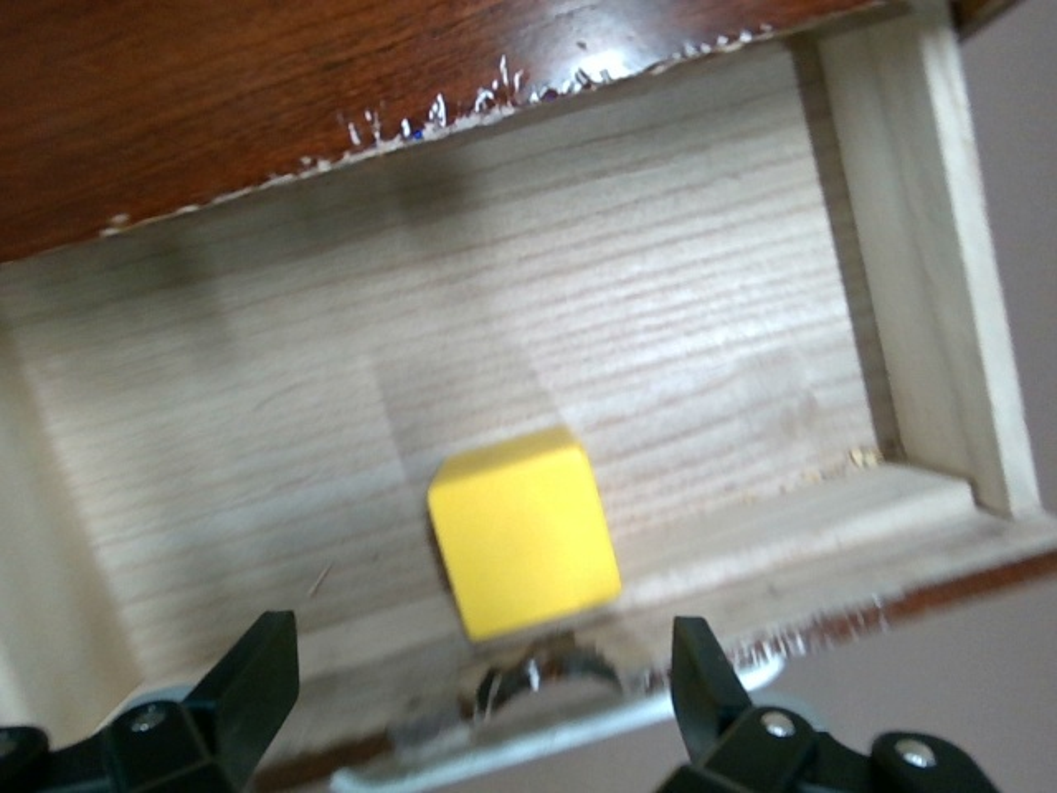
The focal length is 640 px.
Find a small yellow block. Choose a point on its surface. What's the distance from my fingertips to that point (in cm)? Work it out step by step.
Where the fingertips would meet: at (490, 631), depth ≈ 16.4 cm
Small yellow block: at (516, 504), depth ≈ 19.1 cm
Ahead = object depth - fingertip depth = 19.1 - 16.4 = 2.7 cm
Right of the fingertips ≈ 0.6 cm
Down from the fingertips ≈ -2.8 cm
Total distance = √(ahead² + right² + down²) = √(2.7² + 0.6² + (-2.8)²) = 3.9 cm
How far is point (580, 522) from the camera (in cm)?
19.2
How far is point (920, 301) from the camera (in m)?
0.213
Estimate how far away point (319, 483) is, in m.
0.233
